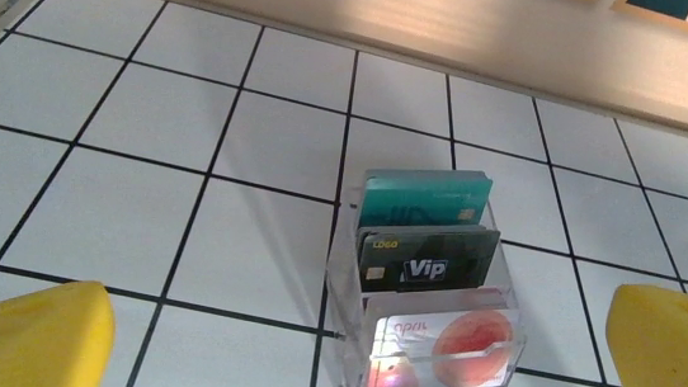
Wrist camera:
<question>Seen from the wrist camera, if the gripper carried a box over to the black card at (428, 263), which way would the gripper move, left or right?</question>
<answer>right</answer>
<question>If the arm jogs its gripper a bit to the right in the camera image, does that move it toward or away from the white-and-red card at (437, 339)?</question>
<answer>toward</answer>
